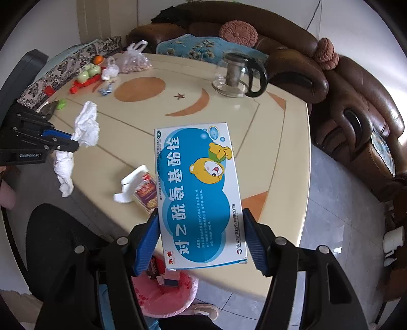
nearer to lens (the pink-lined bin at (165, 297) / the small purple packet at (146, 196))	small purple packet
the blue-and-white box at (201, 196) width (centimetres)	5.8
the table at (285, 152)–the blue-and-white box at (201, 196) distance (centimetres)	37.5
